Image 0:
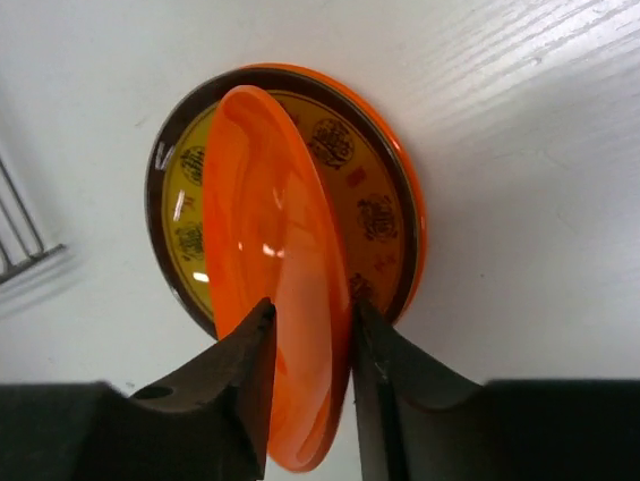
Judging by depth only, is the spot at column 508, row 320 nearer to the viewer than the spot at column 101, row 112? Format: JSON {"value": true}
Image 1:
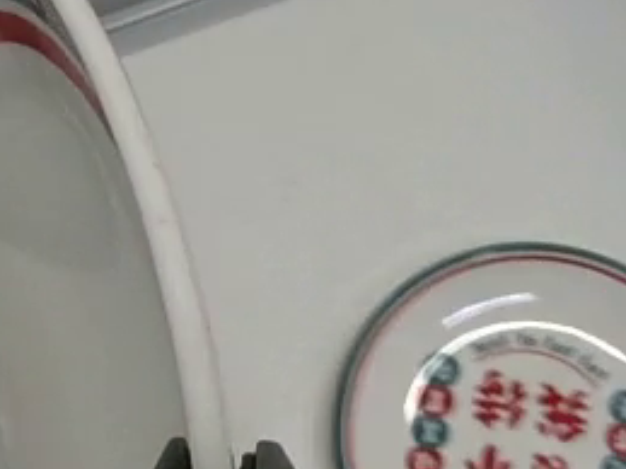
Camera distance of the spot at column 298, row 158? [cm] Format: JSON {"value_cm": 54.0}
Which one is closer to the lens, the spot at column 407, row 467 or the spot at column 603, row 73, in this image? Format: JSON {"value": "spot at column 407, row 467"}
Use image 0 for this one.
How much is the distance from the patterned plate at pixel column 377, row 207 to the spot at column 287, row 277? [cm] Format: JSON {"value_cm": 5.0}
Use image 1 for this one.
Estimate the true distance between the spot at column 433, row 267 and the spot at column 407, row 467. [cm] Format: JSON {"value_cm": 10.8}
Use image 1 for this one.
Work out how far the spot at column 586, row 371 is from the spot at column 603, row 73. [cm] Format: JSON {"value_cm": 18.1}
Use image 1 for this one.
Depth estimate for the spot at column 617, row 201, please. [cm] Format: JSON {"value_cm": 53.2}
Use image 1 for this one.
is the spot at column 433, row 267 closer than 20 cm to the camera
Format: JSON {"value": false}
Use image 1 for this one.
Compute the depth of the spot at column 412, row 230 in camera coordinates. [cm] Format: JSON {"value_cm": 52.3}
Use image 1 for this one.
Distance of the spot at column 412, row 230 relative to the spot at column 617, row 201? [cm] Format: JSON {"value_cm": 11.2}
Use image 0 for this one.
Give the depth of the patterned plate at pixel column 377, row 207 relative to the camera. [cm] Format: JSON {"value_cm": 19.5}
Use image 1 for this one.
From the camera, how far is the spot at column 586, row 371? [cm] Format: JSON {"value_cm": 48.1}
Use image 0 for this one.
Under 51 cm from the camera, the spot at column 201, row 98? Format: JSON {"value": true}
